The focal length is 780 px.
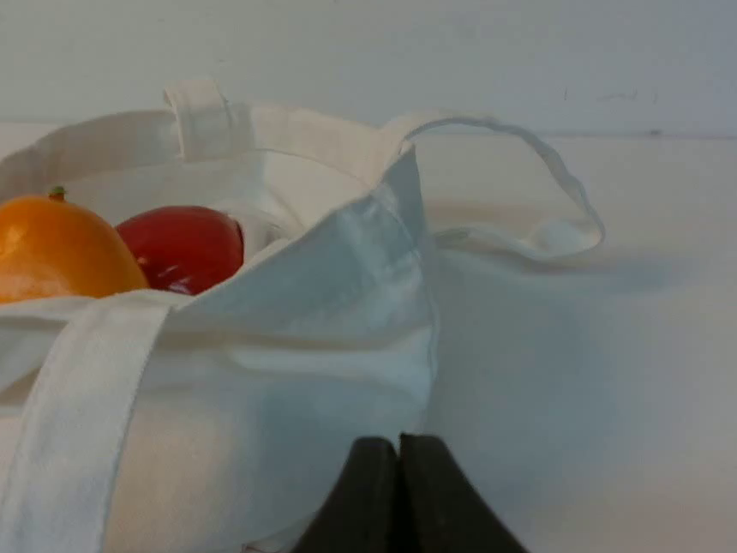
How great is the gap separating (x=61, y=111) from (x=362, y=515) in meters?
0.567

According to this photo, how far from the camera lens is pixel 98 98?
0.576m

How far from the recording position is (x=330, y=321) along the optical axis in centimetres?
24.6

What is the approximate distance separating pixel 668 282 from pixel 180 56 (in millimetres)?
357

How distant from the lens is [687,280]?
420 millimetres

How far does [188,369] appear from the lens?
22.4 cm

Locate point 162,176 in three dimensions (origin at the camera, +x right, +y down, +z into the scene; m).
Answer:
(-0.100, -0.049, 0.381)

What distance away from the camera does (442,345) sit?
380 mm

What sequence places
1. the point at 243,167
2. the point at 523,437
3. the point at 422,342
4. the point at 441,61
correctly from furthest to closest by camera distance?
the point at 441,61
the point at 243,167
the point at 523,437
the point at 422,342

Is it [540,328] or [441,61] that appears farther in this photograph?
[441,61]

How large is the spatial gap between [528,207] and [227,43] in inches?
9.25

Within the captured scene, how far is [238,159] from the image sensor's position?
385 mm

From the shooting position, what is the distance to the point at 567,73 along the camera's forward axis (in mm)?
538

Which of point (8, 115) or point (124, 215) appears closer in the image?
point (124, 215)

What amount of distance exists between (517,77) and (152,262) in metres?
0.325

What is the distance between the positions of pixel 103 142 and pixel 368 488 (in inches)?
12.26

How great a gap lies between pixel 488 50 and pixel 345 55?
0.098 m

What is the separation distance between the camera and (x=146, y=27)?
1.758 feet

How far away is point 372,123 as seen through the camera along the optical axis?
22.58 inches

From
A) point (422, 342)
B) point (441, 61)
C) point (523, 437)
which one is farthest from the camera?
point (441, 61)

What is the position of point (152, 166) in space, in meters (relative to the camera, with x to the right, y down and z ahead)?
(-0.105, -0.053, 0.381)

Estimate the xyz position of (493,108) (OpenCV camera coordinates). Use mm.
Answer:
(89, -120, 559)

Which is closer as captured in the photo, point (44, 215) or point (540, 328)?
point (44, 215)
